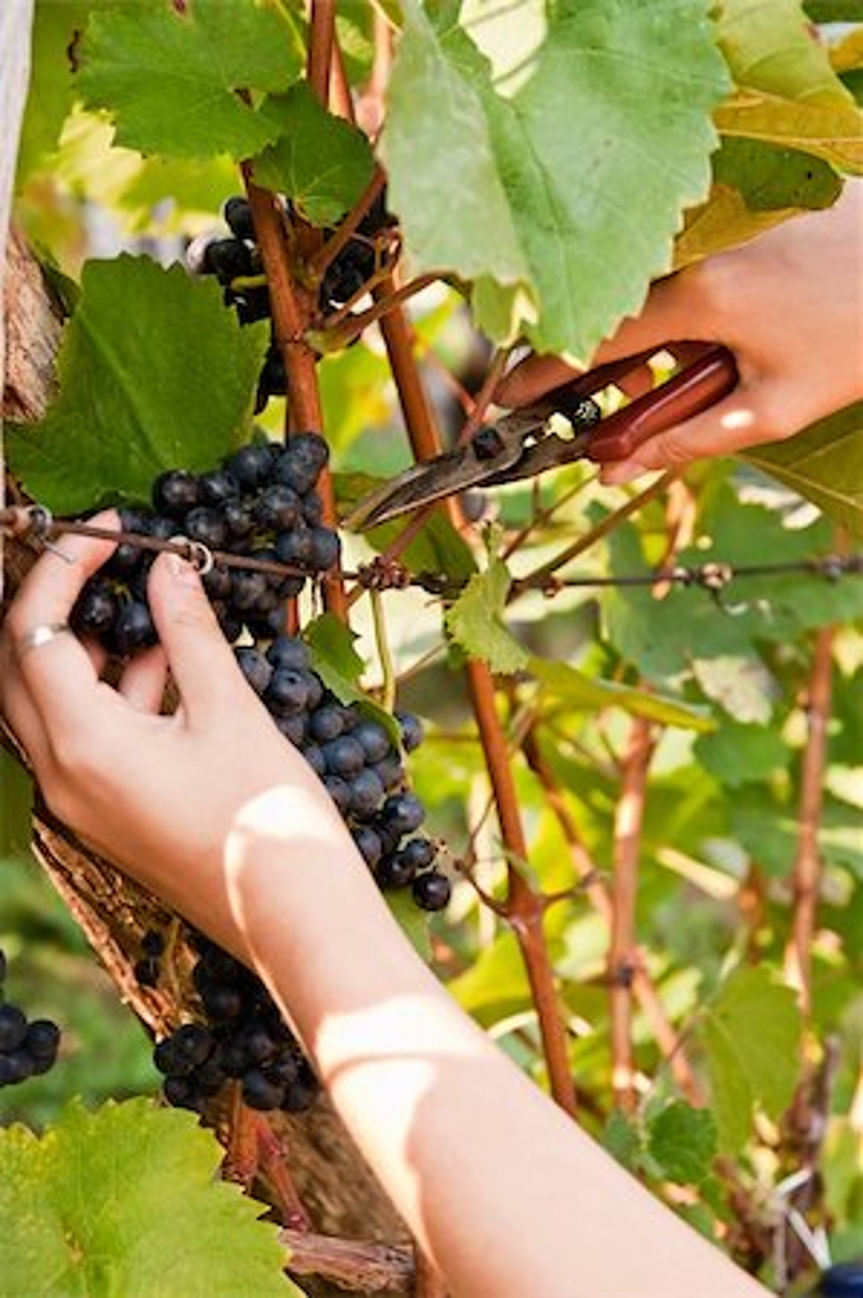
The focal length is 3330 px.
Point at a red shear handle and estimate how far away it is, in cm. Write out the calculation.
Location: (665, 408)
Edge pixels: (590, 457), (731, 361)
Span in pixels = √((731 − 590)² + (457 − 361)²) = 171 px
Real span ≈ 7.1 cm
Distance = focal length × real span ÷ span in pixels = 3330 × 7.1 ÷ 171 = 138.3 cm
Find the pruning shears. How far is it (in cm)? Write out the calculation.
Location: (555, 434)
Edge pixels: (344, 520), (734, 367)
Span in pixels = √((734 − 344)² + (520 − 367)²) = 419 px
Real span ≈ 17.4 cm
Distance = focal length × real span ÷ span in pixels = 3330 × 17.4 ÷ 419 = 138.3 cm
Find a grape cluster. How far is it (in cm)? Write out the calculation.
Location: (350, 765)
Edge pixels: (269, 644), (445, 904)
Span in pixels = √((445 − 269)² + (904 − 644)²) = 314 px
Real span ≈ 12.1 cm
Distance = focal length × real span ÷ span in pixels = 3330 × 12.1 ÷ 314 = 128.3 cm
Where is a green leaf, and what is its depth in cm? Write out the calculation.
Location: (751, 1051)
Edge pixels: (737, 1149), (760, 967)
Span in pixels = √((760 − 737)² + (1149 − 967)²) = 183 px
Real span ≈ 10.4 cm
Distance = focal length × real span ÷ span in pixels = 3330 × 10.4 ÷ 183 = 189.2 cm
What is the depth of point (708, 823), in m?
2.25
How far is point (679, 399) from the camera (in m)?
1.38
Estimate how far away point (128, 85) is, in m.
1.34
